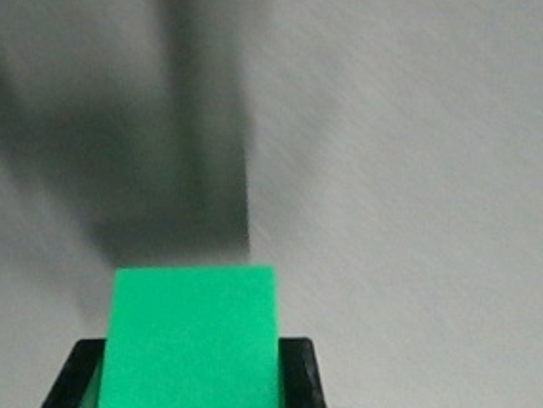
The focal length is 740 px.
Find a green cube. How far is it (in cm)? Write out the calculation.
Location: (191, 374)
Opposite edges: (102, 380), (279, 376)
Size in the image = sqrt((279 - 102)^2 + (380 - 376)^2) = 177 px
Physical size ≈ 3.3 cm
Depth = focal length * physical size / size in the image = 740 * 3.3 / 177 = 13.8 cm
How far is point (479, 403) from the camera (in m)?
0.264
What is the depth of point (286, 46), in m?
0.141
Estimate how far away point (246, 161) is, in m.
0.163
